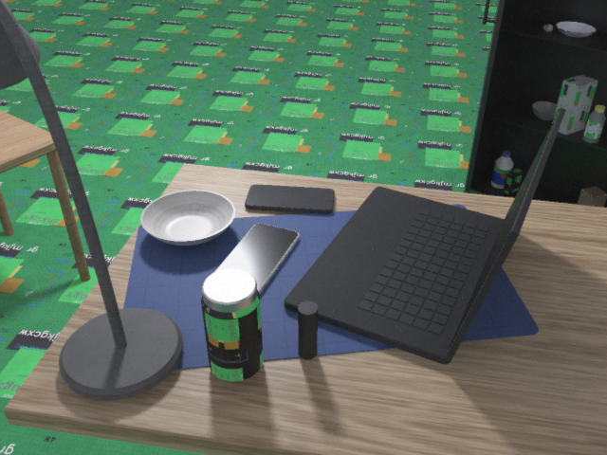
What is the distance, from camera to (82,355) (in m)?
0.711

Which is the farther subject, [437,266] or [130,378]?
[437,266]

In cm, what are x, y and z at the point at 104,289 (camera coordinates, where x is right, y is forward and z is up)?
(-21.4, 67.0, -6.7)

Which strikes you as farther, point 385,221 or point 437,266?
point 385,221

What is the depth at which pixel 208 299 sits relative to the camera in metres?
0.636

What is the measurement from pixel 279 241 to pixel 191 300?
16.6cm

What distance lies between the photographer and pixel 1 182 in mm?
2286

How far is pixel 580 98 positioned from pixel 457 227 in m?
1.237

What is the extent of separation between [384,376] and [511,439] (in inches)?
6.07

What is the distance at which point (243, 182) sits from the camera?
1.066m

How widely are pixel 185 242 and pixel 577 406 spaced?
54.9cm

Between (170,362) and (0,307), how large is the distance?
1241mm

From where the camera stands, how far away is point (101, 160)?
2424mm

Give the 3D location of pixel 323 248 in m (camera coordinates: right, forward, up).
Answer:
(0.031, 0.906, -0.032)

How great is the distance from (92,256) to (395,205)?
1.653 ft

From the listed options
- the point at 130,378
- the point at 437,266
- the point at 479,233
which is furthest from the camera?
the point at 479,233

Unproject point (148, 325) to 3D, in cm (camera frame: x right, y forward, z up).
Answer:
(-18.8, 75.1, -11.9)

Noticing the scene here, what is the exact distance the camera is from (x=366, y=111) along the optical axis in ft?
9.274

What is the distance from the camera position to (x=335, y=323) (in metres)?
0.767

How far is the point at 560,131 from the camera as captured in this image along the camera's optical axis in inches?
77.71

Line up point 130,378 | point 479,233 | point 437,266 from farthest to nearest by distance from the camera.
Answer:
point 479,233
point 437,266
point 130,378

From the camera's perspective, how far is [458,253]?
875 millimetres
